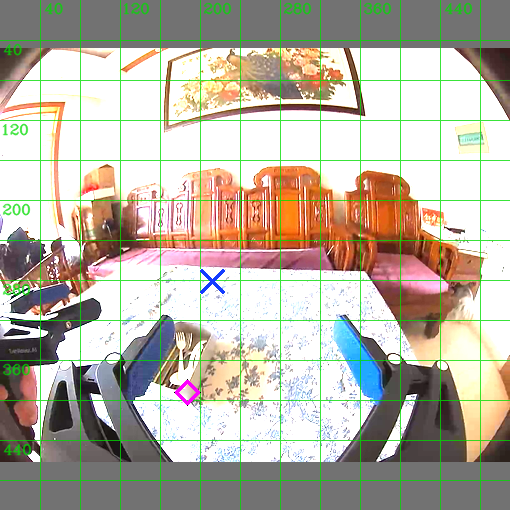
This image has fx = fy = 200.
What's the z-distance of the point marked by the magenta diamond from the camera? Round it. 31 centimetres
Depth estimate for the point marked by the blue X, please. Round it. 82 centimetres
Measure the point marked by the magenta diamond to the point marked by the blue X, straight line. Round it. 54 centimetres
